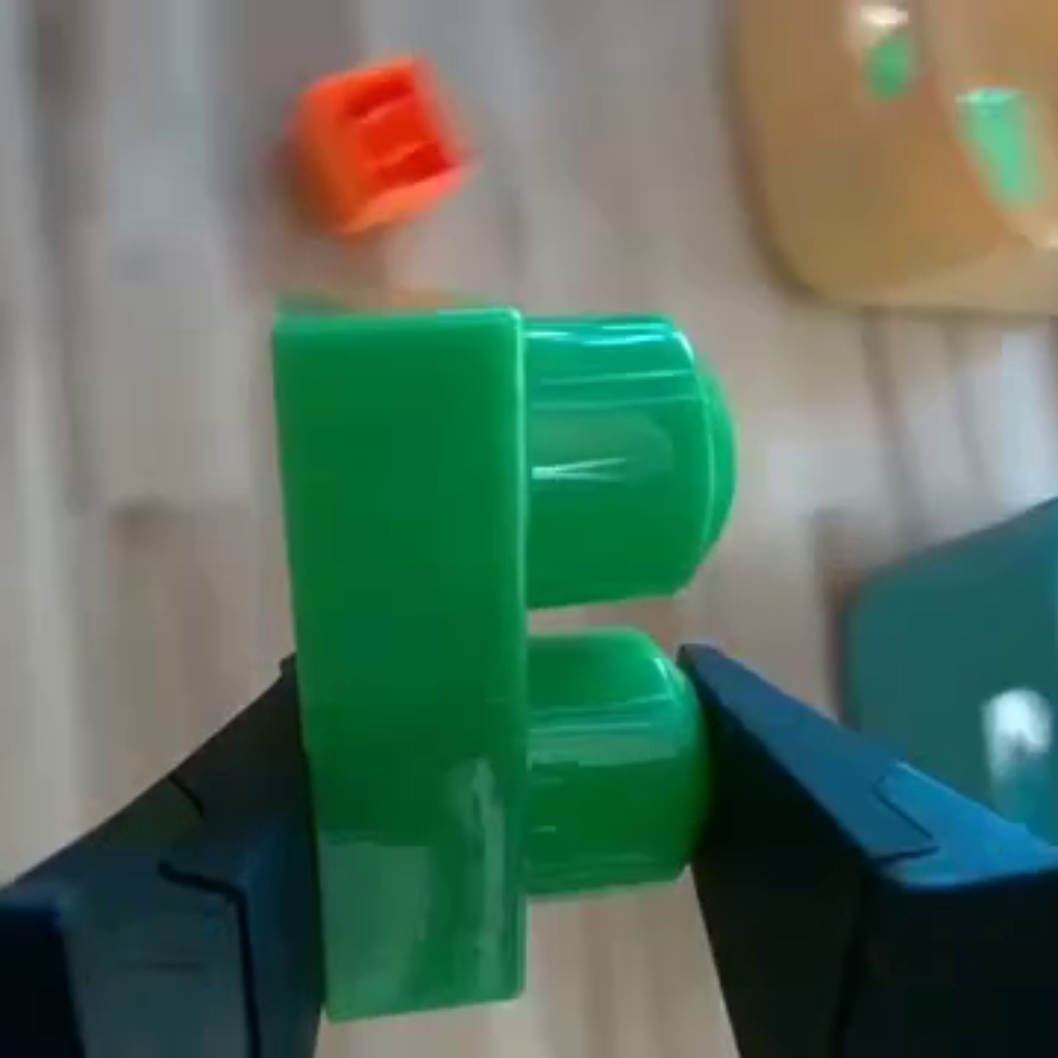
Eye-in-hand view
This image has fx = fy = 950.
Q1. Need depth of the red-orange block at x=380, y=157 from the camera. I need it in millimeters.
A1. about 232 millimeters

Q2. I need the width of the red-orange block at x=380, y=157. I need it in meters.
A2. about 0.038 meters

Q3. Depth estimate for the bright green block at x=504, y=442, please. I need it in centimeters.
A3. about 7.3 centimeters

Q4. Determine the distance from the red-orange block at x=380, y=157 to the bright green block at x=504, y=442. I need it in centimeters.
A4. about 18.0 centimeters

